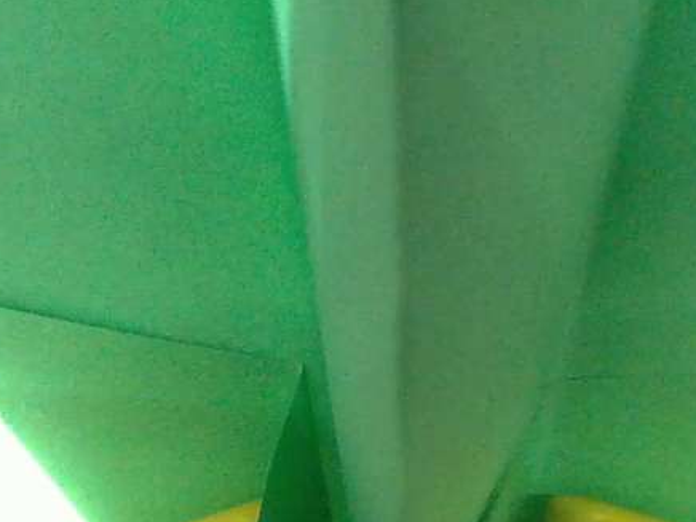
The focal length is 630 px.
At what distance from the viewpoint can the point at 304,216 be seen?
0.093 m

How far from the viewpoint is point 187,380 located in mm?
99

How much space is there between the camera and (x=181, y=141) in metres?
0.095

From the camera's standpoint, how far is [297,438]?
0.094m

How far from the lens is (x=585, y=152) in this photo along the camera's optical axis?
0.087m

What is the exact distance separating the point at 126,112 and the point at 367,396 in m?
0.054

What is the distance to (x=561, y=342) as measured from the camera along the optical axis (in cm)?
9.2

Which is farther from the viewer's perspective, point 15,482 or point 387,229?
point 15,482

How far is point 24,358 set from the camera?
0.103m

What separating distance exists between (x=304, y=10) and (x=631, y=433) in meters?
0.077

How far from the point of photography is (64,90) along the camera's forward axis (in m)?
0.096

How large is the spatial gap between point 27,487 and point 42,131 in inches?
2.27

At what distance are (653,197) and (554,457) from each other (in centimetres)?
4.2

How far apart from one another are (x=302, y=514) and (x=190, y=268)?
40mm

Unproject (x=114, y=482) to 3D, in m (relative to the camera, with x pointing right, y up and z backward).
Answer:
(-0.037, -0.035, -0.102)

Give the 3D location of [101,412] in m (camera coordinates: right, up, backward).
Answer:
(-0.039, -0.024, -0.101)

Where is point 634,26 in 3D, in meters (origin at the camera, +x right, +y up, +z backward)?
(0.040, 0.033, -0.085)

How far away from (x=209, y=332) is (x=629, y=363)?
0.212ft

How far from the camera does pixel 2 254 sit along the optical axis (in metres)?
0.101
